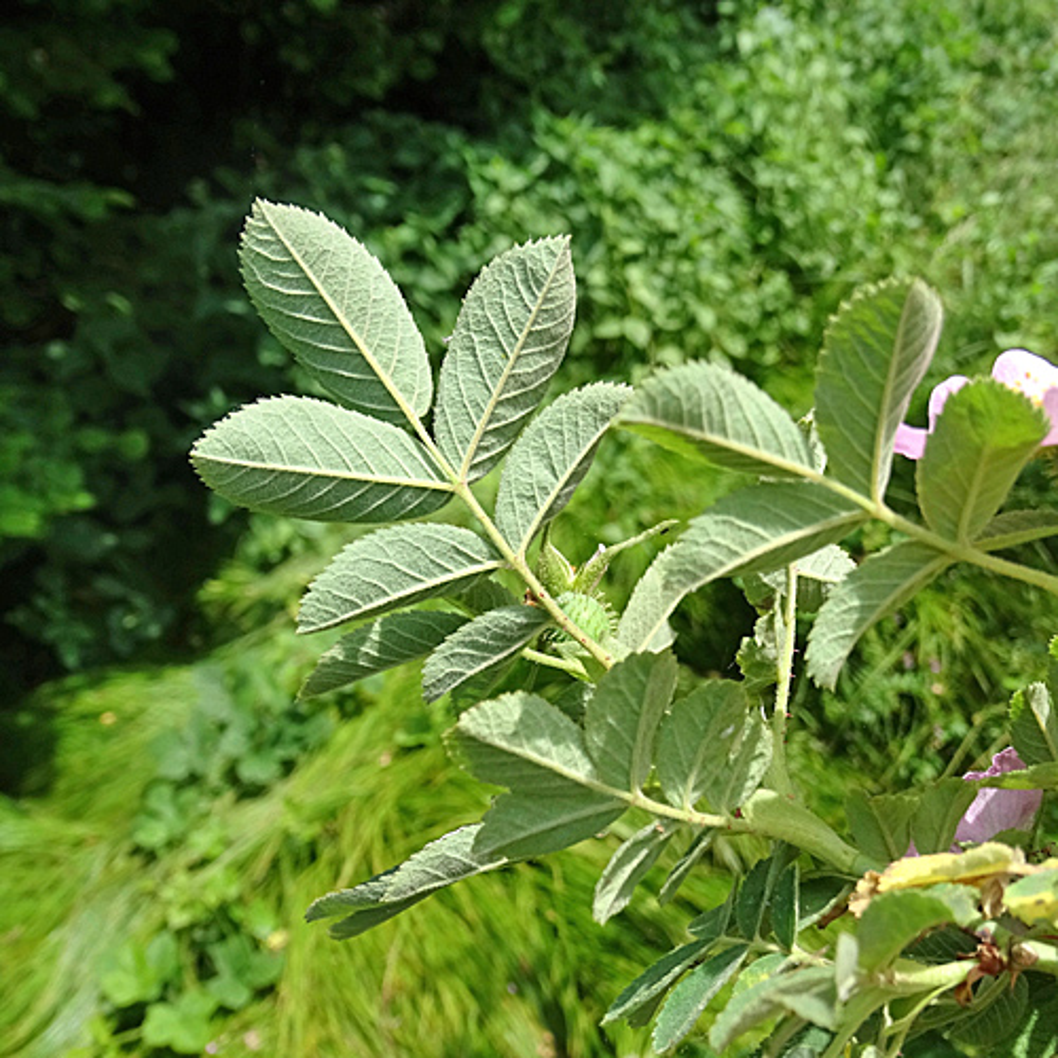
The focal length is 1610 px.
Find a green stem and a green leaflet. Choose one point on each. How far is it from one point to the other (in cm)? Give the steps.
Green stem: pixel (506, 546), depth ≈ 20.5 cm
Green leaflet: pixel (318, 464), depth ≈ 19.8 cm
Offset in the image plane ≈ 2.5 cm
Depth offset = 20.5 - 19.8 = 0.7 cm
Distance = √(offset in the image plane² + depth offset²) = √(2.5² + 0.7²) = 2.6 cm
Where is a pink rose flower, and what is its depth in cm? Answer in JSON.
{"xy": [999, 803], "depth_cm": 21.1}
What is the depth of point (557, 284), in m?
0.202
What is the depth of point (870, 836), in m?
0.204
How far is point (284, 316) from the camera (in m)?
0.202
